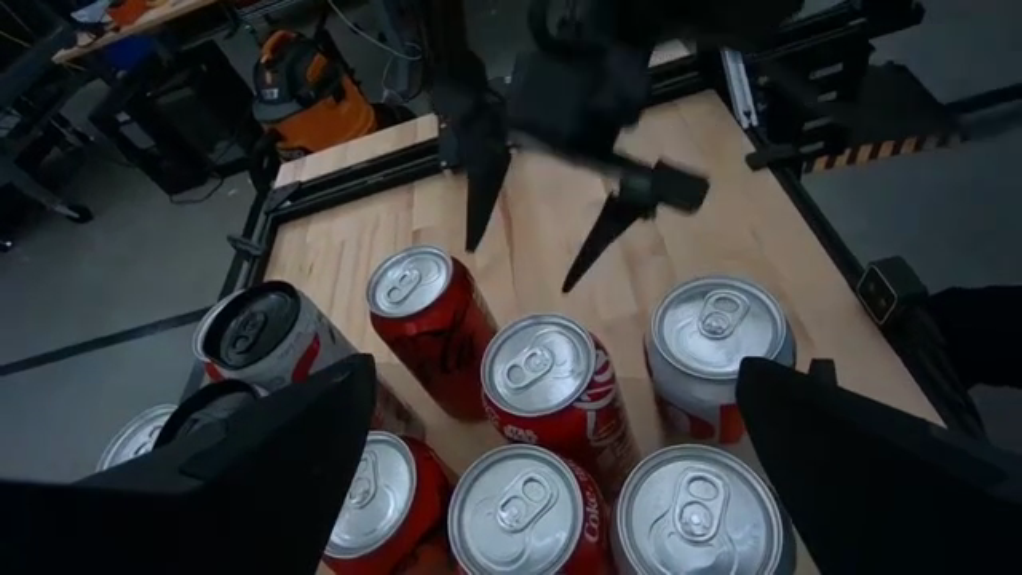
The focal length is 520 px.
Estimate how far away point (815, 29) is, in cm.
73.4
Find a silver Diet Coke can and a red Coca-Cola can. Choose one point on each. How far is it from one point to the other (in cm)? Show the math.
Silver Diet Coke can: at (267, 341), depth ≈ 24.9 cm
Red Coca-Cola can: at (431, 318), depth ≈ 27.8 cm
Gap in the image plane ≈ 7.6 cm
Depth gap = 27.8 - 24.9 = 2.9 cm
Distance = √(gap in the image plane² + depth gap²) = √(7.6² + 2.9²) = 8.1 cm
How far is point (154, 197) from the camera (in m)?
2.959
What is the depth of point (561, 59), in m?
0.268
